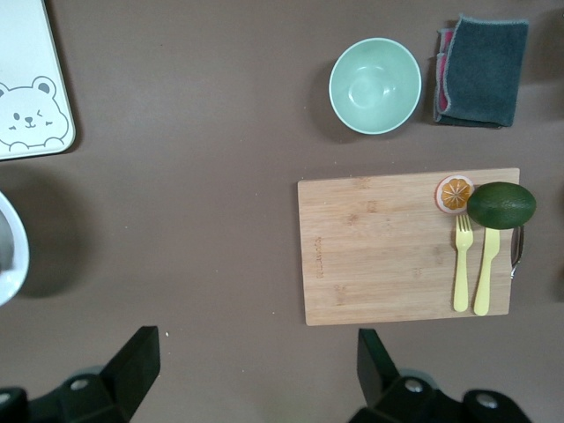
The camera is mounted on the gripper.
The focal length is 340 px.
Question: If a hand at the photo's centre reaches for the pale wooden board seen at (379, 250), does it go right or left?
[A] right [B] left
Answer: A

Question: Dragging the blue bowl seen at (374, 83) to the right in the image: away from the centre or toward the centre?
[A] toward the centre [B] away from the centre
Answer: B

